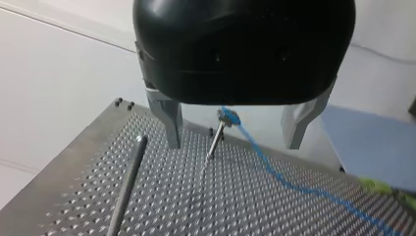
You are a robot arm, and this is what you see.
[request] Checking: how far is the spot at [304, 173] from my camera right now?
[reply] That's 0.737 m.
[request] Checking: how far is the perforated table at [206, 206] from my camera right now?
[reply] That's 0.482 m.
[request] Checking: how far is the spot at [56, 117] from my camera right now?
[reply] That's 1.275 m.
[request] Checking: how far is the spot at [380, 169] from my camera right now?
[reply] That's 0.925 m.
